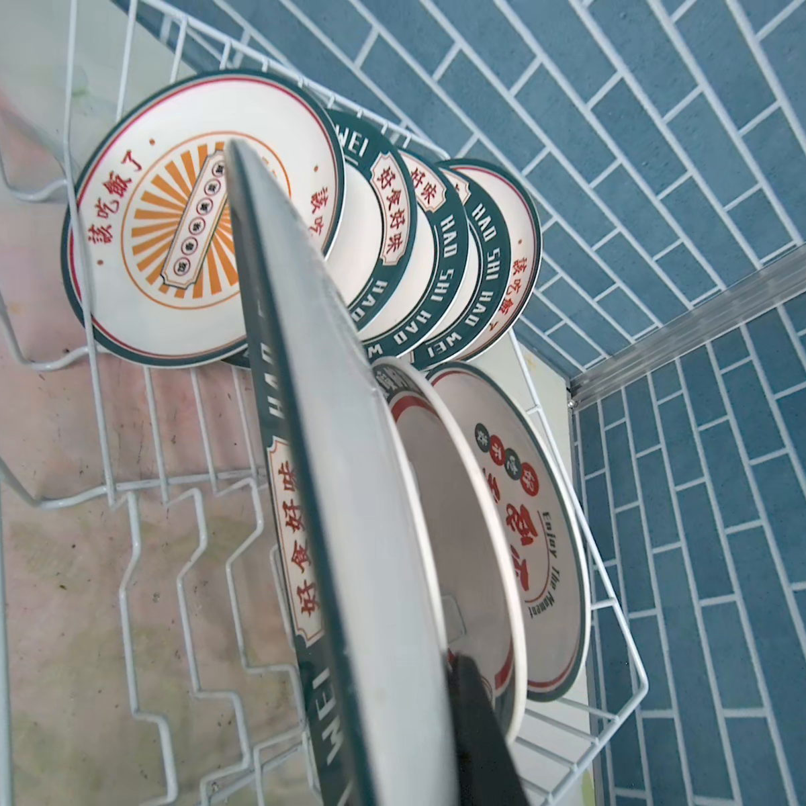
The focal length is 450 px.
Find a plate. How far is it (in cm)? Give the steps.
Position in the image: (156, 230)
Opposite edges: (95, 334), (303, 93)
Size in pixels = sqrt((303 - 95)^2 + (334 - 93)^2) = 318 px
True size: about 18.1 cm
Distance = focal length * true size / size in pixels = 450 * 18.1 / 318 = 25.6 cm
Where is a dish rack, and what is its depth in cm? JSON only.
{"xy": [187, 491], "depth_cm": 28.3}
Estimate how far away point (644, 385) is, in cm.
65.5
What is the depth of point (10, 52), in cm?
31.9
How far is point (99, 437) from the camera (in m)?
0.263
